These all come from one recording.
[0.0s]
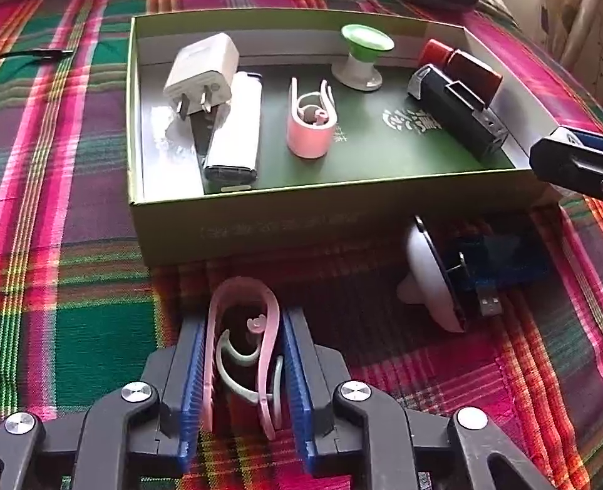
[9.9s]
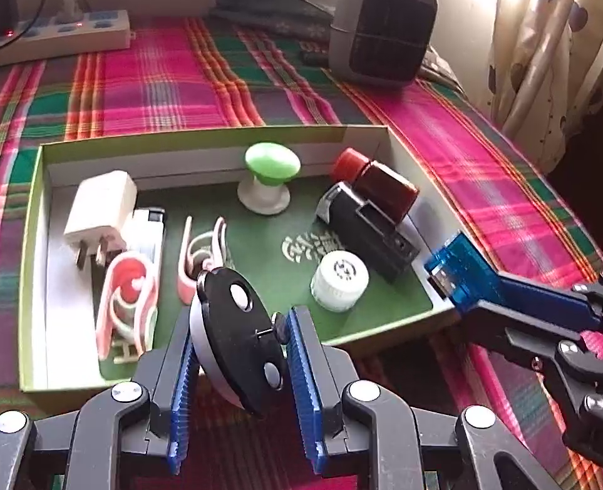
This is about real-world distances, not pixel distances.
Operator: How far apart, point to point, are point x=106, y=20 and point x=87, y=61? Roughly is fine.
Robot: 7 cm
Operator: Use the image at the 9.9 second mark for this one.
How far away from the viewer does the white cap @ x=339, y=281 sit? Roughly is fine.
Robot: 20 cm
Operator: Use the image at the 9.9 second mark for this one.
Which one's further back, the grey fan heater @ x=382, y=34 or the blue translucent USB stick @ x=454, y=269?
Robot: the grey fan heater
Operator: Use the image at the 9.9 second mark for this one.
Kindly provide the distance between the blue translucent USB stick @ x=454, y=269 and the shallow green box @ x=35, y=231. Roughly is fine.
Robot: 20 cm
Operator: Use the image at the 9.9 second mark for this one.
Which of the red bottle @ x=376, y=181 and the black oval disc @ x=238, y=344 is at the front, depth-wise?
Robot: the black oval disc
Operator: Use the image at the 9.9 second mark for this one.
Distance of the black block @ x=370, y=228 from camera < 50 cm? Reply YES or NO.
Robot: YES
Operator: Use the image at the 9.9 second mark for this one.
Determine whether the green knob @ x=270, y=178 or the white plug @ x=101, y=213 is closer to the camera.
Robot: the white plug
